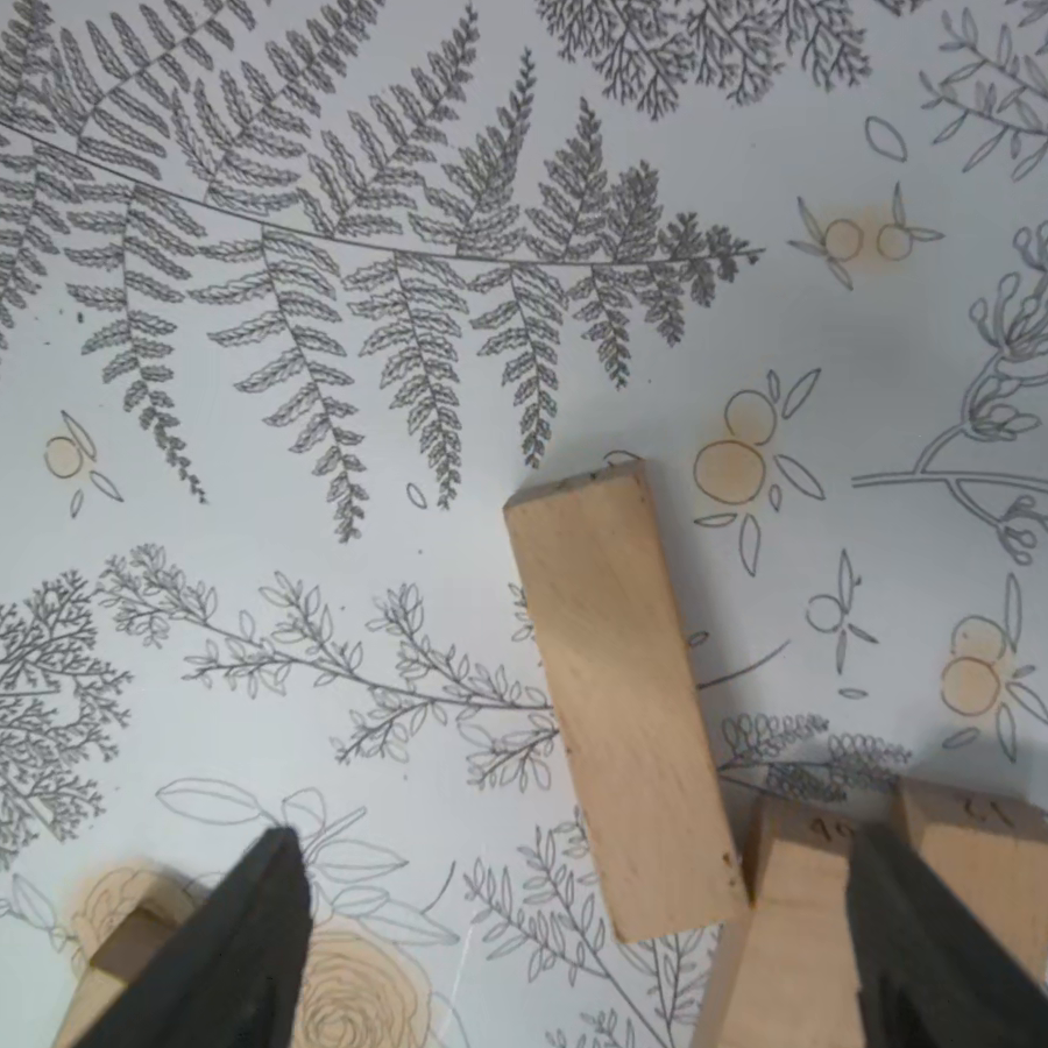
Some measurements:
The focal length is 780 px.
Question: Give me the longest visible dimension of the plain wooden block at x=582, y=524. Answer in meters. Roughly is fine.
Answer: 0.08 meters

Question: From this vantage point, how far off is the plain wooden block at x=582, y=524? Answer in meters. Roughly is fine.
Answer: 0.13 meters

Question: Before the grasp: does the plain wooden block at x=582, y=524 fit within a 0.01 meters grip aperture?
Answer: No

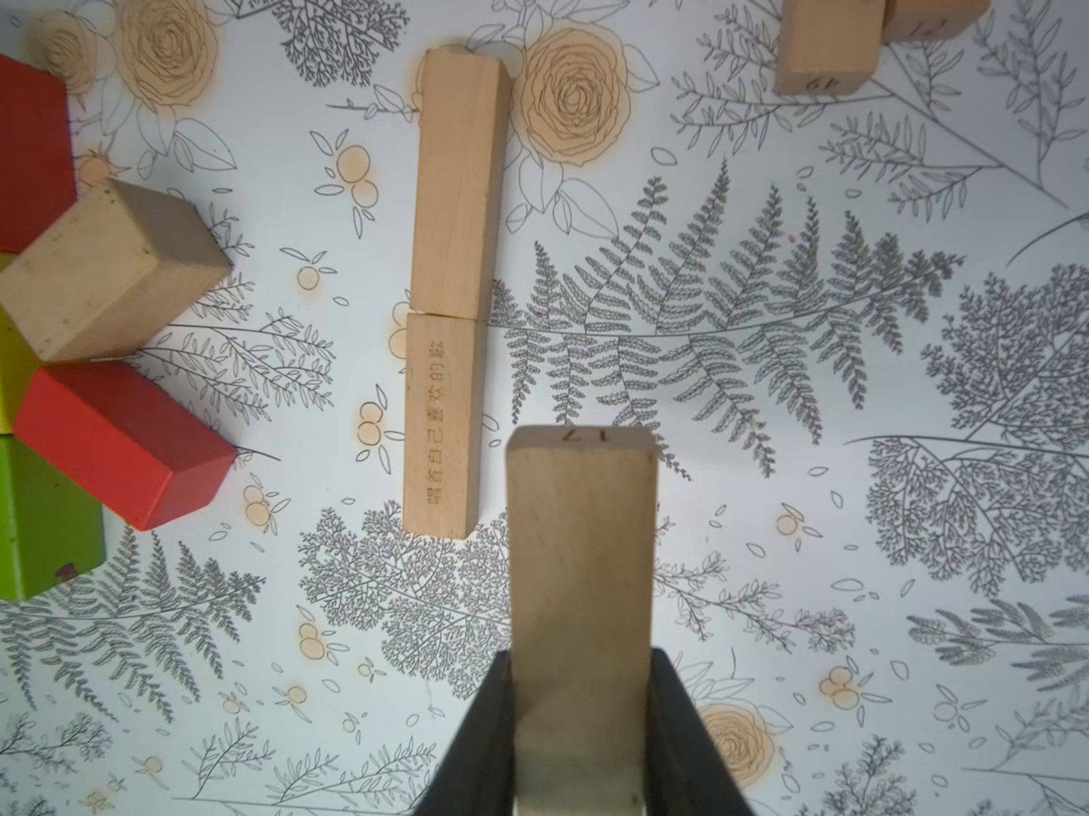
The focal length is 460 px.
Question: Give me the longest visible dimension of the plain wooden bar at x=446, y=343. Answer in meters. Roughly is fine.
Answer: 0.08 meters

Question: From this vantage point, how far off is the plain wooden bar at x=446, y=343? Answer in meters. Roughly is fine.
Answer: 0.16 meters

